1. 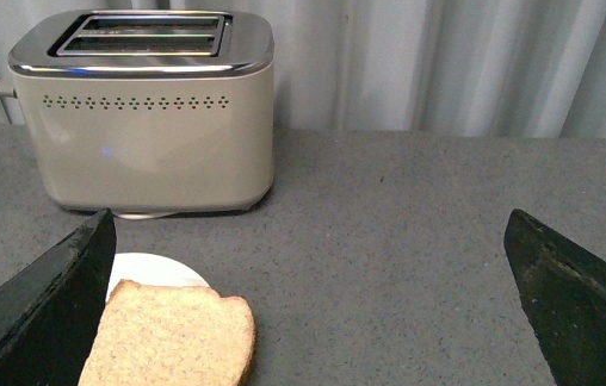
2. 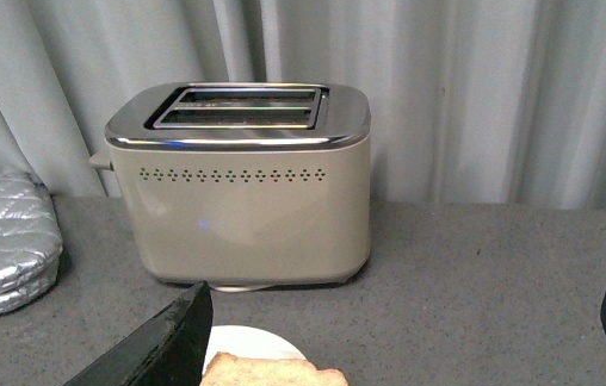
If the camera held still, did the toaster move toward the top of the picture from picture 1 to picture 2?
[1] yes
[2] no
[2] no

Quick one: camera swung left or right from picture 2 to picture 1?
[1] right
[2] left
[1] right

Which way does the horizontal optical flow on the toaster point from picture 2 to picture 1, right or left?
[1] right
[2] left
[2] left

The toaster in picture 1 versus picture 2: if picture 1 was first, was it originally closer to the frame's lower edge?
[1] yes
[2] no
[2] no

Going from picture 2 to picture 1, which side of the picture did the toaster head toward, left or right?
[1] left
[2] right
[1] left

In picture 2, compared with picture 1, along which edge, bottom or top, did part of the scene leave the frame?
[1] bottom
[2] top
[1] bottom

